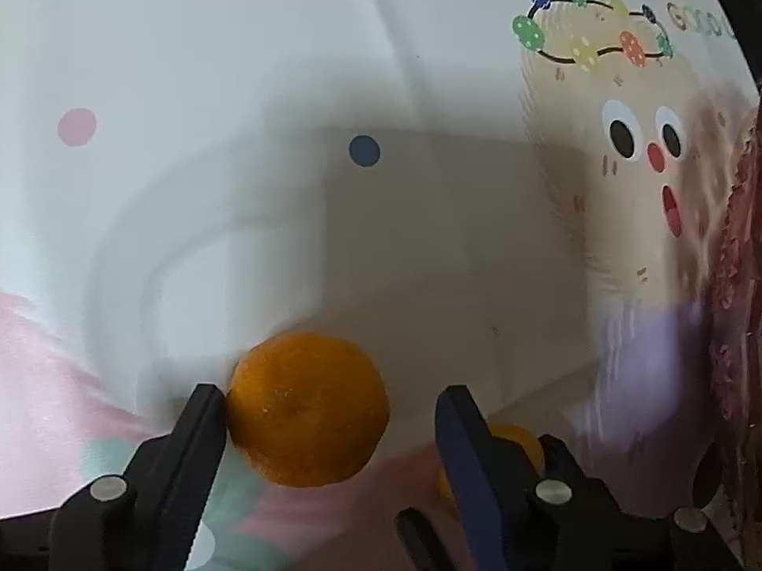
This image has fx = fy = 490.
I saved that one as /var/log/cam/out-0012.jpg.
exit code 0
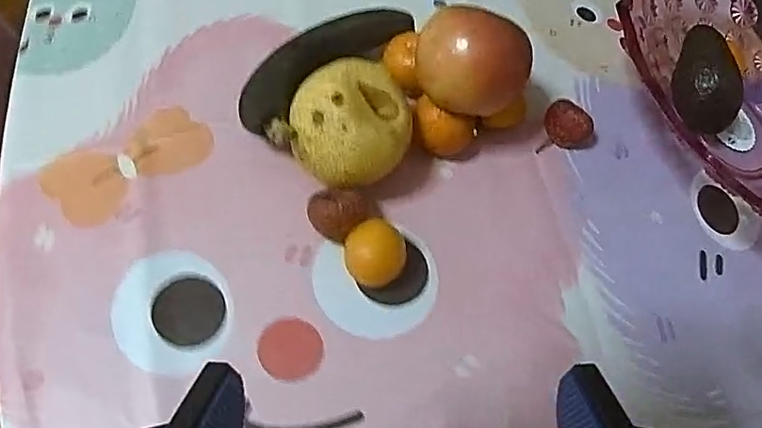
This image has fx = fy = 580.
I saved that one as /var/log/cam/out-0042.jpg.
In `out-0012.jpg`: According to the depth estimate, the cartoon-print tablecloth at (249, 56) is six inches from the camera.
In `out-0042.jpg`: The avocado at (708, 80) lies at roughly fourteen inches from the camera.
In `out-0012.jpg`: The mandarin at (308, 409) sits four inches from the camera.
